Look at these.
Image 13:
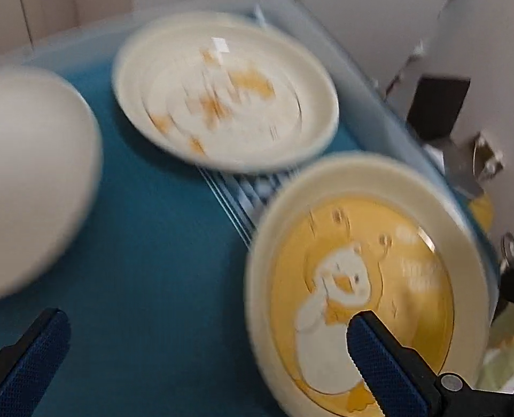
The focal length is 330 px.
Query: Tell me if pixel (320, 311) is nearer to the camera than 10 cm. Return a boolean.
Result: False
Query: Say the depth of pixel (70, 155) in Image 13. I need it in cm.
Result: 20.4 cm
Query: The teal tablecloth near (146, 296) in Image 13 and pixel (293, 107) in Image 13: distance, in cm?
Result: 21.0 cm
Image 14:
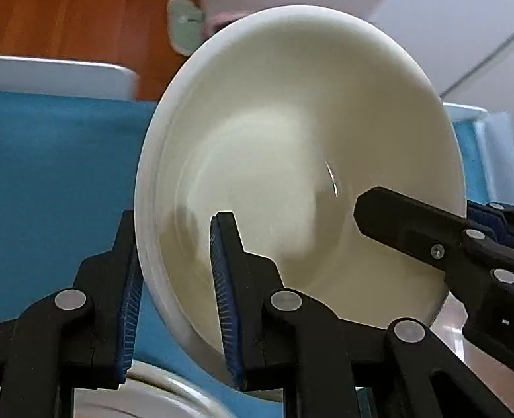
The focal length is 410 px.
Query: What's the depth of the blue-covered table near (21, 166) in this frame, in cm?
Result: 25.5 cm
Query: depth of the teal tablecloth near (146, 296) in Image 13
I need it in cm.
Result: 21.0 cm
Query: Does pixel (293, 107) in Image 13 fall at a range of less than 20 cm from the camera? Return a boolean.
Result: False
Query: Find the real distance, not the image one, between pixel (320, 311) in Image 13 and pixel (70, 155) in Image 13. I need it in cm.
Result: 21.5 cm
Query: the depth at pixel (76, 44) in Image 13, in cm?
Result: 23.0 cm
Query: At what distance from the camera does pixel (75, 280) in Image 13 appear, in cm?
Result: 19.9 cm
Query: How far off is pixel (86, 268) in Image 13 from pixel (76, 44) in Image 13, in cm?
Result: 19.4 cm
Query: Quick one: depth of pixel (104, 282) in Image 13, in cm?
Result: 20.5 cm
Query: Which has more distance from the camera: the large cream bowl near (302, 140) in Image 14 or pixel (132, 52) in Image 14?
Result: Pixel (132, 52) in Image 14
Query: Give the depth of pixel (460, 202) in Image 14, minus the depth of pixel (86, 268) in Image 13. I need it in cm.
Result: -6.5 cm
